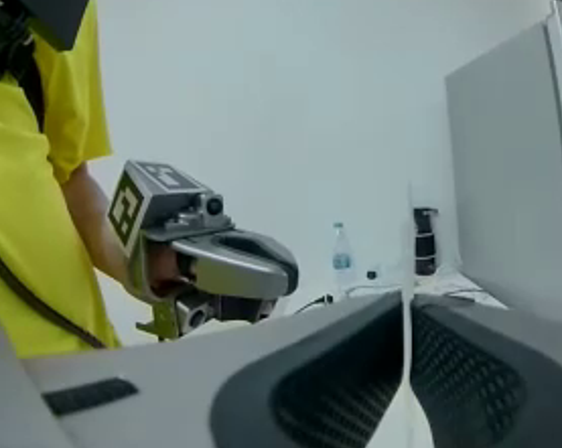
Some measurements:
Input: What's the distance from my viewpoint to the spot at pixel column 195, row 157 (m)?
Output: 1.23 metres
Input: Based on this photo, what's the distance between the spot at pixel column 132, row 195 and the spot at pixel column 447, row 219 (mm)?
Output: 1096 millimetres
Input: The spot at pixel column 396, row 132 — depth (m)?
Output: 1.07 metres
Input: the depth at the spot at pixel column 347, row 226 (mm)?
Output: 1153 millimetres
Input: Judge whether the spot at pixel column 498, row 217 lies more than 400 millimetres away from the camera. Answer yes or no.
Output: yes
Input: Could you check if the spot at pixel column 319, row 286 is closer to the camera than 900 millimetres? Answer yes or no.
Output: no
